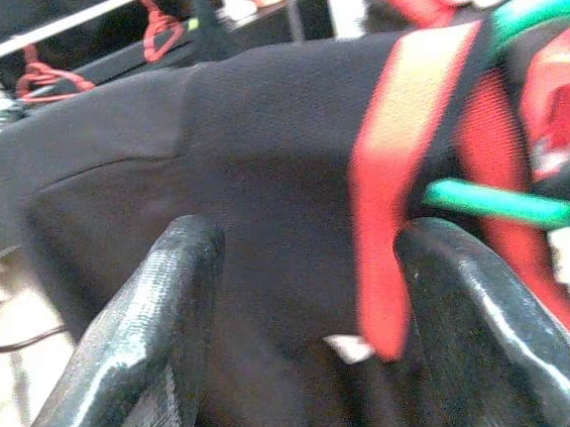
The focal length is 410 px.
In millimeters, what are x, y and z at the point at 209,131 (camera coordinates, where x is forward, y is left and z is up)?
(134, 25, 28)

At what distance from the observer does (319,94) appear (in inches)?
4.41

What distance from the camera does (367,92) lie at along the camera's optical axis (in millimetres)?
105

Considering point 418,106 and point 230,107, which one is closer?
point 418,106

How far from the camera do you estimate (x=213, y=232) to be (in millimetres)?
90

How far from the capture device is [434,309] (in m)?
0.081

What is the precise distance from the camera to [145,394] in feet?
0.179

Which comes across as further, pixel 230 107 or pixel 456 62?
pixel 230 107

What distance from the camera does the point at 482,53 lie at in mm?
94

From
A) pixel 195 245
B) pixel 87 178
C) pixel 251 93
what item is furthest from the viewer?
pixel 87 178

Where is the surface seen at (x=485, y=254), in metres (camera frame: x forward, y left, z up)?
(0.072, -0.036, -0.007)

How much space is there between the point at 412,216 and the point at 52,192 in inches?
5.51

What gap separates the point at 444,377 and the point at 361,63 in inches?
3.05

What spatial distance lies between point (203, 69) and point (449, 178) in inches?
3.52

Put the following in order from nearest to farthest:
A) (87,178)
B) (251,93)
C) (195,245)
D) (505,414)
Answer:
1. (505,414)
2. (195,245)
3. (251,93)
4. (87,178)

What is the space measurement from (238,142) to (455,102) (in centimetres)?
6.4

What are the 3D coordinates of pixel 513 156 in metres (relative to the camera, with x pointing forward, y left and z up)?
(0.103, -0.059, 0.015)

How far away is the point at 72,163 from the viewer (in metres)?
0.158

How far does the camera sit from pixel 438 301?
0.078 metres

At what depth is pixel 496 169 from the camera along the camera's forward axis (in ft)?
0.343

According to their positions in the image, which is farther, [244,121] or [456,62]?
[244,121]

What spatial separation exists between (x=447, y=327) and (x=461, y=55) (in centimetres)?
6.3

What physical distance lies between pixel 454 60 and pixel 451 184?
30 millimetres
